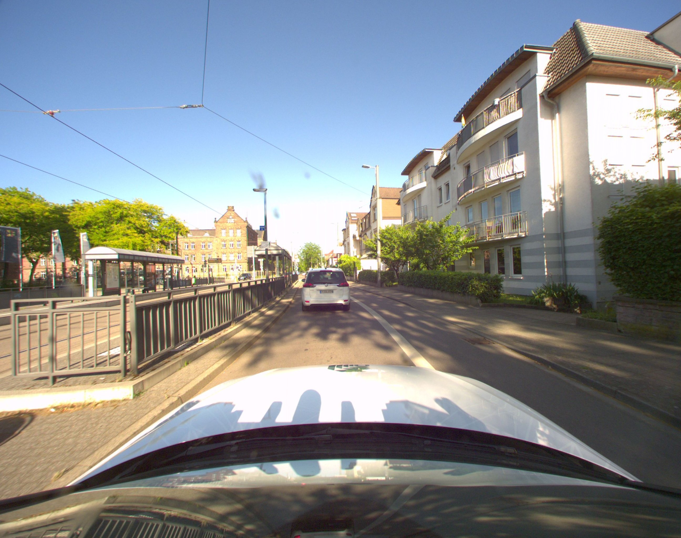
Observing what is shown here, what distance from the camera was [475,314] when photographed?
26.4 ft

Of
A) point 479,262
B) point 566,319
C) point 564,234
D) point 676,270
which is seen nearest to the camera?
point 676,270

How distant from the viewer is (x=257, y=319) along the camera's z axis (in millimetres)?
7356

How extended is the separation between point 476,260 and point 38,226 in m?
55.6

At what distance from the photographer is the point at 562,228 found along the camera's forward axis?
428 inches

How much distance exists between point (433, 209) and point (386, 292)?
887cm

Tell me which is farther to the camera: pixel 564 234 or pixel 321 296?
pixel 564 234

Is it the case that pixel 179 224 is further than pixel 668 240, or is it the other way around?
pixel 179 224

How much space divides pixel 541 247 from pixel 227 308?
12.6 metres

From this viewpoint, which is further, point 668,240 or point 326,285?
point 326,285

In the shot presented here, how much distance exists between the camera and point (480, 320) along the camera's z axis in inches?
282

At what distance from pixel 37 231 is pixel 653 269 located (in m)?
56.2

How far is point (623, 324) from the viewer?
196 inches

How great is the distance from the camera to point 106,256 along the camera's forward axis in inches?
588

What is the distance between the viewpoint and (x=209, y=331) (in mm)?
4904

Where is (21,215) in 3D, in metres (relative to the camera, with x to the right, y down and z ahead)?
(-42.96, -6.86, 33.86)

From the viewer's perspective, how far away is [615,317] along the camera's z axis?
512 centimetres

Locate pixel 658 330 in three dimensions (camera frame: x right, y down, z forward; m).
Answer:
(5.50, 1.10, 4.48)

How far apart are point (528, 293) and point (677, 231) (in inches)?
340

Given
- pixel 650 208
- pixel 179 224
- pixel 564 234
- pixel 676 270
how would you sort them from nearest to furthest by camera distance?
pixel 676 270, pixel 650 208, pixel 564 234, pixel 179 224

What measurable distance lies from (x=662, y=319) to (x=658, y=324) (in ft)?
0.35

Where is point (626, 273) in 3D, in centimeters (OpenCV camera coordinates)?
(537, 12, 486)

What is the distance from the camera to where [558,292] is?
9.79 m
